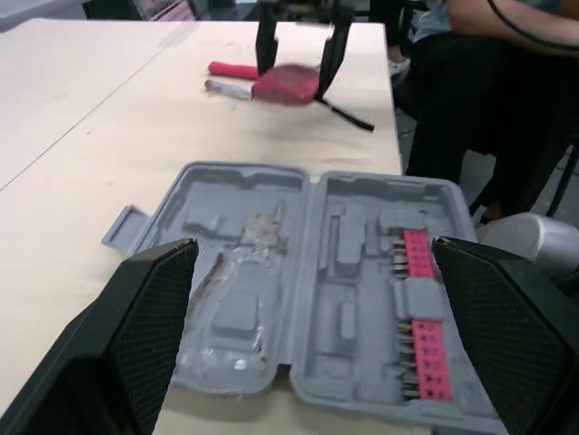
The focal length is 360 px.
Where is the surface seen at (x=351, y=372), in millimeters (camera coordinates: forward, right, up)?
(214, 39, -90)

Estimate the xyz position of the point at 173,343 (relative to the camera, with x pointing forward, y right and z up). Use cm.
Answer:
(8.3, -2.6, -2.8)

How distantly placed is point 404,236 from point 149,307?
229 millimetres

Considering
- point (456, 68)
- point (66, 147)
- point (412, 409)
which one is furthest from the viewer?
point (456, 68)

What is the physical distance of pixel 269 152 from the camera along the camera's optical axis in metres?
0.382

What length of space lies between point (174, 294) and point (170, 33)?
748 mm

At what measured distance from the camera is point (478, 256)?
0.081m

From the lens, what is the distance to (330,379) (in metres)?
0.210

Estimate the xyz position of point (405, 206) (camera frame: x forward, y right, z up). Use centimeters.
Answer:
(30.7, 10.3, 1.3)

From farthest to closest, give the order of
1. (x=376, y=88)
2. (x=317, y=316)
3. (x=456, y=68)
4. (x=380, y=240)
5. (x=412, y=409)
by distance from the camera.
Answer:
1. (x=456, y=68)
2. (x=376, y=88)
3. (x=380, y=240)
4. (x=317, y=316)
5. (x=412, y=409)

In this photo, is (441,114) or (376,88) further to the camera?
(441,114)

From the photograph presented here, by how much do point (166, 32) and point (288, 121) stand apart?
0.443 m

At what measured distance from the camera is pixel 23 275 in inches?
10.79

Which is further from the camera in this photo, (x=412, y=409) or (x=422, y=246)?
(x=422, y=246)

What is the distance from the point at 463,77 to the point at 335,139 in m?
0.620

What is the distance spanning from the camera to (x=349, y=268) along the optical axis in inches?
10.08

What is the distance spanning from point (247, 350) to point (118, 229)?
13.3cm

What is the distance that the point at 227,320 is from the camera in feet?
0.771

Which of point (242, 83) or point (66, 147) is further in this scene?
point (242, 83)

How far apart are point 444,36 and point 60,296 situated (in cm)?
96.7

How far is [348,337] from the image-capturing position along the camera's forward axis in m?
0.222

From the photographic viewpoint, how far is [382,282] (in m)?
0.256

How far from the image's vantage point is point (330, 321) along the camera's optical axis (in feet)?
0.766
